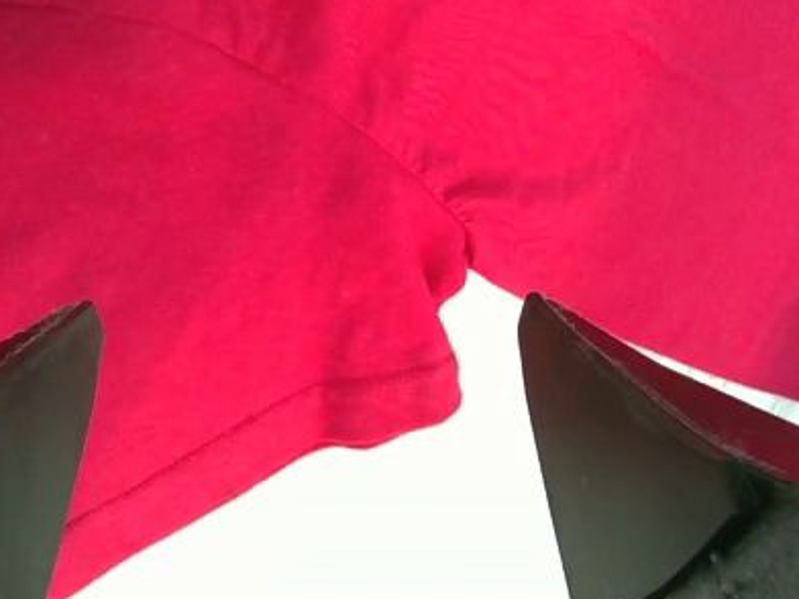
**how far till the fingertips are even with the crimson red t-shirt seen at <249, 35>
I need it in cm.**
roughly 9.5 cm

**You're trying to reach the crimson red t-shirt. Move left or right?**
left

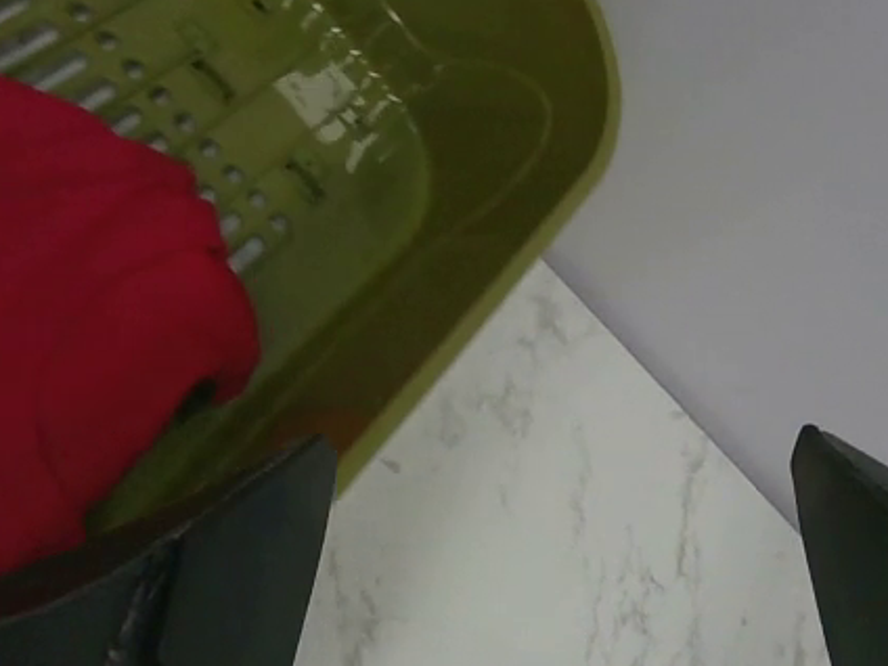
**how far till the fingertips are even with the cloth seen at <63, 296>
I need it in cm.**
roughly 14.2 cm

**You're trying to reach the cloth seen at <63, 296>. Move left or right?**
left

